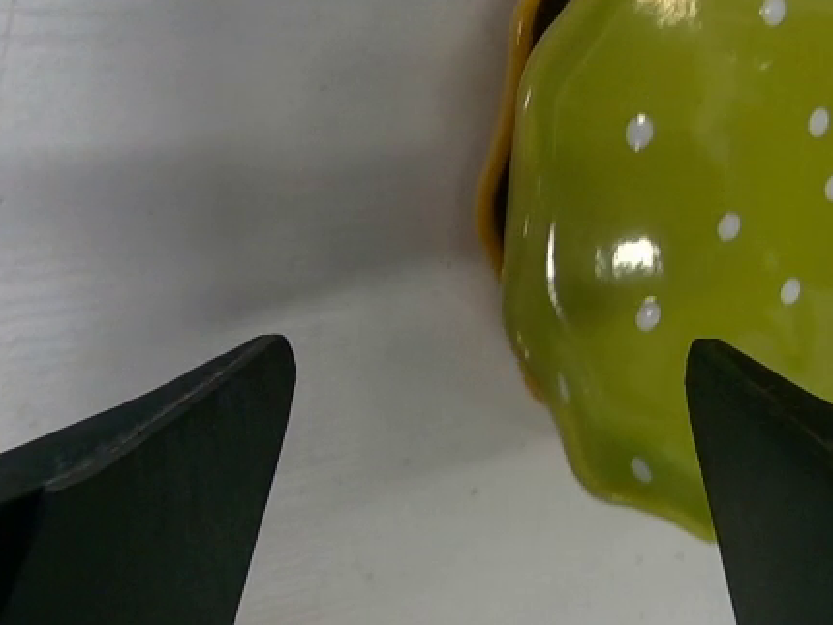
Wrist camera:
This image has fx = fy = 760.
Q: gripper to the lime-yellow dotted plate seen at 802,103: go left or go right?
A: Right
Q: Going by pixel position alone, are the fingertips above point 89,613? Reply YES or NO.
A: YES
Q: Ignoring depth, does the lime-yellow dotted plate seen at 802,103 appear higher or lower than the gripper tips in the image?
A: Higher
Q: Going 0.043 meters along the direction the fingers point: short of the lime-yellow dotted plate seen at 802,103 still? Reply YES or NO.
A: YES
